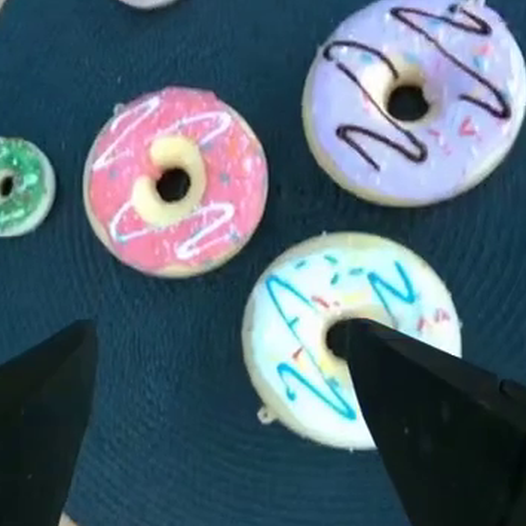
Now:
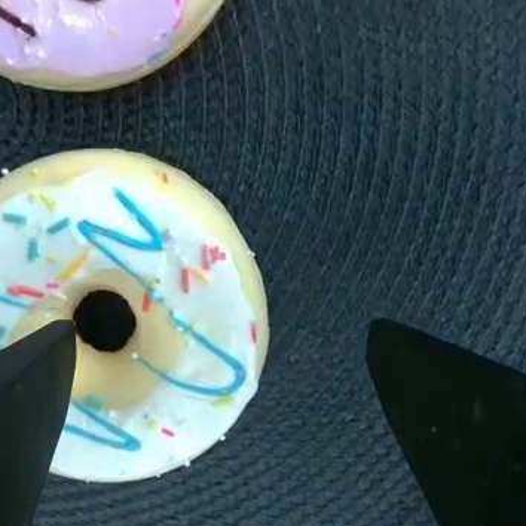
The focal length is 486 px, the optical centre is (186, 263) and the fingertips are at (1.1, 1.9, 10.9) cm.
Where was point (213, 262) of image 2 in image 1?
[441, 319]
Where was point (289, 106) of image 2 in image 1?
[500, 249]
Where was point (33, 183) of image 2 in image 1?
[344, 243]
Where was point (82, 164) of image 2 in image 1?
[377, 241]
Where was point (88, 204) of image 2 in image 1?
[377, 264]
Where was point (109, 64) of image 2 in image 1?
[414, 195]
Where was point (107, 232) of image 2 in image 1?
[383, 283]
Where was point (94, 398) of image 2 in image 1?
[335, 379]
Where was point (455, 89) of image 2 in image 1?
out of view
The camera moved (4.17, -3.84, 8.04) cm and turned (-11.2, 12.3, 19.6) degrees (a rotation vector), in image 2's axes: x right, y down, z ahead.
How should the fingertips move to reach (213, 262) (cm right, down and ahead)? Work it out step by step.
In image 1: (441, 319)
Lens distortion: small
Without the rotation = (441, 319) rotated by (11.2, -12.3, -19.6) degrees = (312, 159)
Disparity in y = 159 − 262 = -103 px
Pixels from centre = 159 − 263 = -104 px
Depth = (focal length × move down − pixels from centre × move ahead) / disparity = (486 × (-3.84) − (-104) × 8.04) / (-103) = (-1866.24 − (-836.16)) / (-103) = -1030.08 / (-103) = 10.0 cm
Right of the camera = (x − centre x) × depth / focal length = (213 − 186) × 10.0 / 486 = 0.6 cm
Down from the camera = (y − centre y) × depth / focal length = (262 − 263) × 10.0 / 486 = 0.0 cm
Offset = (right, down, depth) − fingertips = (0.6, 0.0, 10.0) − (1.1, 1.9, 10.9) = (-0.5, -1.9, -0.9) cm
Between the fingers? no
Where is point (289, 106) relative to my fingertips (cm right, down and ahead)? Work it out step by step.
In image 1: (500, 249)
Lens distortion: too large to triangulate
Depth ≈ 12.2 cm
Right of the camera = (x − centre x) × depth / focal length = (289 − 186) × 12.2 / 486 = 2.6 cm
Down from the camera = (y − centre y) × depth / focal length = (106 − 263) × 12.2 / 486 = -3.9 cm
Offset = (right, down, depth) − fingertips = (2.6, -3.9, 12.2) − (1.1, 1.9, 10.9) = (1.5, -5.8, 1.3) cm
Between the fingers? no
